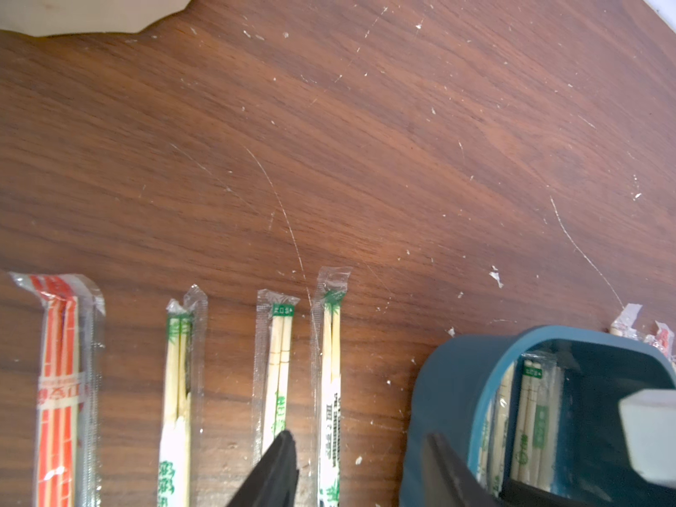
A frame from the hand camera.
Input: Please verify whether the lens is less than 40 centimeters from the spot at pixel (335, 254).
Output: yes
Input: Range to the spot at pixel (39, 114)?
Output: 13.1 centimeters
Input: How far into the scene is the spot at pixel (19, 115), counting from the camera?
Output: 12.9 centimeters
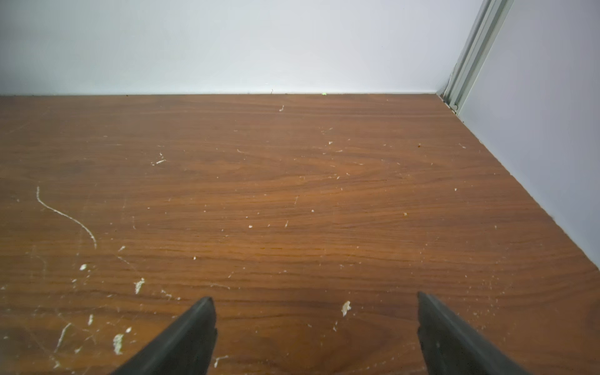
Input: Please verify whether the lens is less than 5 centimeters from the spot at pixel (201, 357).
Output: no
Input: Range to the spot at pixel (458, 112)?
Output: 42.9 centimeters
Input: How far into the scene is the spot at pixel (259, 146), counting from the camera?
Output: 32.5 centimeters
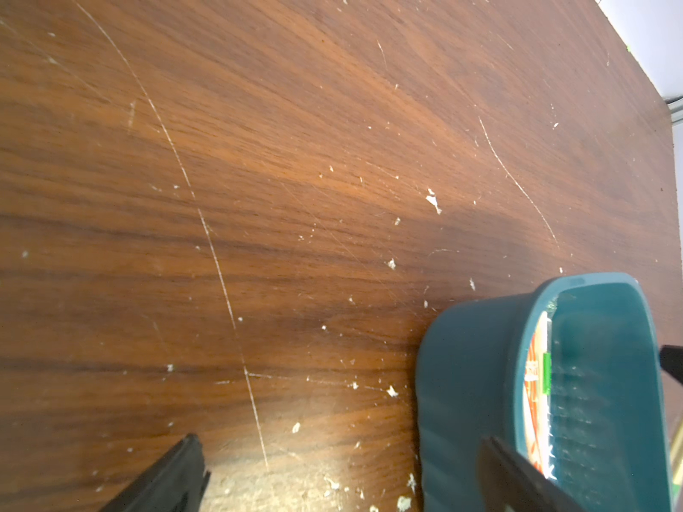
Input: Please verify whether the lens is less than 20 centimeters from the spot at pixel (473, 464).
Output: yes
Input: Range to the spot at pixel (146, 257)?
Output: 10.5 centimeters
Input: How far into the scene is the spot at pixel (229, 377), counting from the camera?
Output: 11.4 centimeters
